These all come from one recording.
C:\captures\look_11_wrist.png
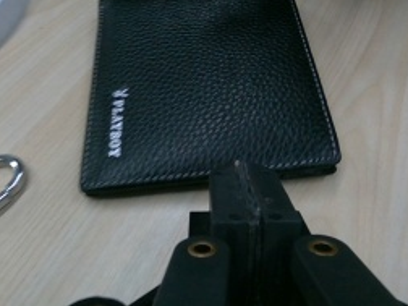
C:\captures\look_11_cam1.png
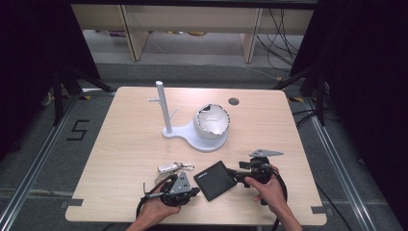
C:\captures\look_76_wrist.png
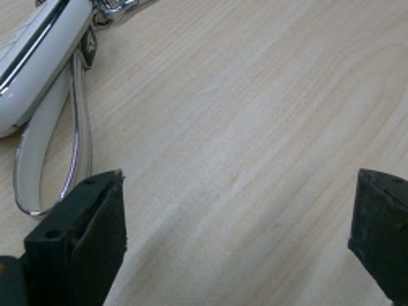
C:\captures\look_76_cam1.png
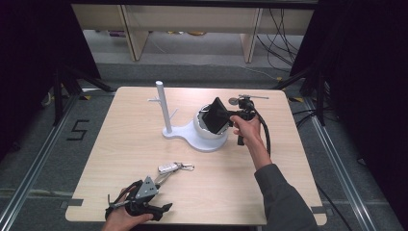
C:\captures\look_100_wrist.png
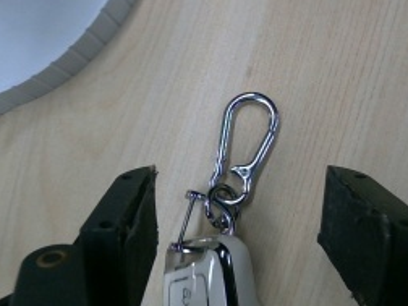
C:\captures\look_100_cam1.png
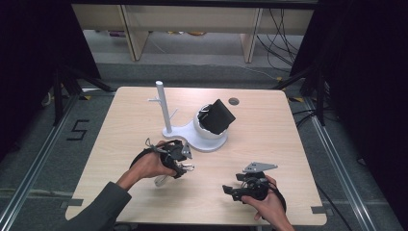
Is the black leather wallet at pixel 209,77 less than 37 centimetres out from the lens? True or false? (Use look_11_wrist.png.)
true
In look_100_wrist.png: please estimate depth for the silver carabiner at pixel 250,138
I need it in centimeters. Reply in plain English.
The camera is separated from the silver carabiner at pixel 250,138 by 14.2 centimetres.
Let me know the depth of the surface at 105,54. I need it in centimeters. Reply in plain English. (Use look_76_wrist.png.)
Along the camera's viewing axis, the surface at 105,54 is 16.2 centimetres out.
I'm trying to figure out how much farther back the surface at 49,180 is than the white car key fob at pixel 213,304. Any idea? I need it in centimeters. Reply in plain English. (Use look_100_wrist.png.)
The front-to-back separation from the white car key fob at pixel 213,304 back to the surface at 49,180 is 4.7 centimetres.
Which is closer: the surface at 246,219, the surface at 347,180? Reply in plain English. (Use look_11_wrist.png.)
Between the surface at 246,219 and the surface at 347,180, the lens is nearest to the surface at 246,219.
